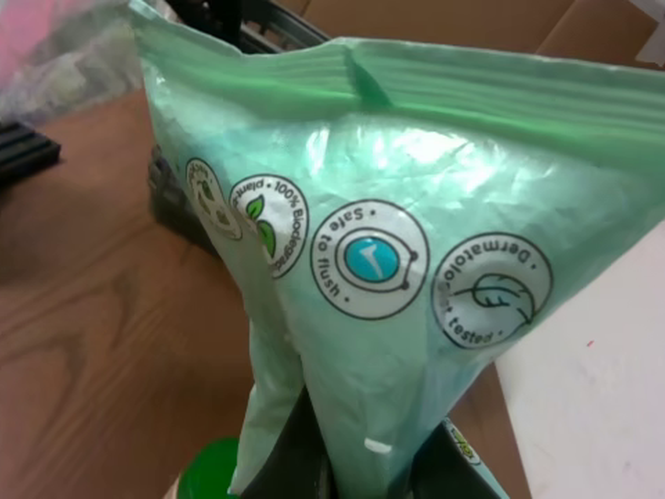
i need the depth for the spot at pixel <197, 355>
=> 18.5 inches
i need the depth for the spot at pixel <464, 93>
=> 2.7 inches
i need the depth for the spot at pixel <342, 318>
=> 2.6 inches
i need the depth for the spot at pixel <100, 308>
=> 17.9 inches
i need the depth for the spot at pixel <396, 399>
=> 2.6 inches
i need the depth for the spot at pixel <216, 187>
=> 3.1 inches
